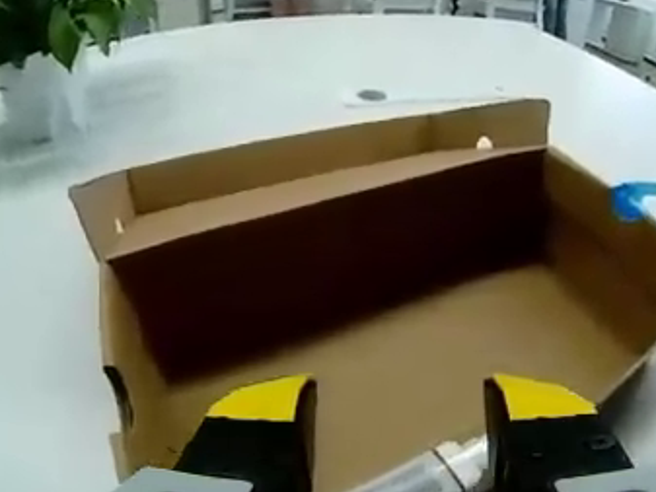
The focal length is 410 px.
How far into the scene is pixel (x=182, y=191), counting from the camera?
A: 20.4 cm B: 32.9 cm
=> B: 32.9 cm
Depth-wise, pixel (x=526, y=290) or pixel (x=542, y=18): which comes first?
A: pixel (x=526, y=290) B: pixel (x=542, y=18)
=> A: pixel (x=526, y=290)
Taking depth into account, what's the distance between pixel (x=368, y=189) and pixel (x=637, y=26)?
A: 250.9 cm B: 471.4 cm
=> B: 471.4 cm
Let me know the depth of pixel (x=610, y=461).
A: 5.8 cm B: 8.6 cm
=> A: 5.8 cm
